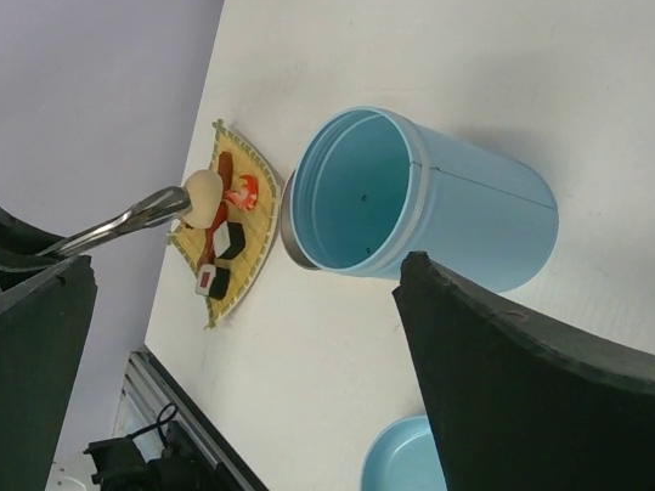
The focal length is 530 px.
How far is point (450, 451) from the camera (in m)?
0.11
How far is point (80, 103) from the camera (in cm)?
82.7
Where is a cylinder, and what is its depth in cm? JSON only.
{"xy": [483, 216], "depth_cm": 31.4}
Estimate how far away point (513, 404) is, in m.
0.09
